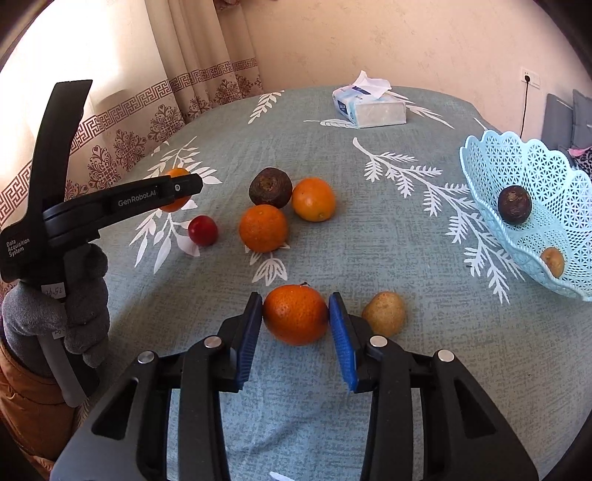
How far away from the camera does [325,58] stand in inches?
32.79

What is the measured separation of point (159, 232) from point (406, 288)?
0.26m

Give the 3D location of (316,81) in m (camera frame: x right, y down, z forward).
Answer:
(0.117, -0.813, 0.934)

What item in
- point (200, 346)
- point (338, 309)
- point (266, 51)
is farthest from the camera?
point (266, 51)

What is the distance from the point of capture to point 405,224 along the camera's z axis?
0.18 meters

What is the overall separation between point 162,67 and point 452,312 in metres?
0.80

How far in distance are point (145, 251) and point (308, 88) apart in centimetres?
50.8

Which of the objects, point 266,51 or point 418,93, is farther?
point 266,51

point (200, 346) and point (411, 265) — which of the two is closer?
point (200, 346)

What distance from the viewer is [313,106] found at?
0.42 metres

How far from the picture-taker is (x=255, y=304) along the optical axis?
0.347ft

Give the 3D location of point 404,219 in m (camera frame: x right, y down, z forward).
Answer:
(0.097, -0.020, 0.181)

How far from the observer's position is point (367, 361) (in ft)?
0.23

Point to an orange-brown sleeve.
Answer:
(26, 400)

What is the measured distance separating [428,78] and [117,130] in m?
1.28

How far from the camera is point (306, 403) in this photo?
102mm

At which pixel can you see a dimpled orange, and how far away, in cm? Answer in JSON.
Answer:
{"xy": [296, 313], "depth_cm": 10.7}

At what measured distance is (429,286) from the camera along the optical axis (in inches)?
5.35

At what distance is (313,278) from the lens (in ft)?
0.53
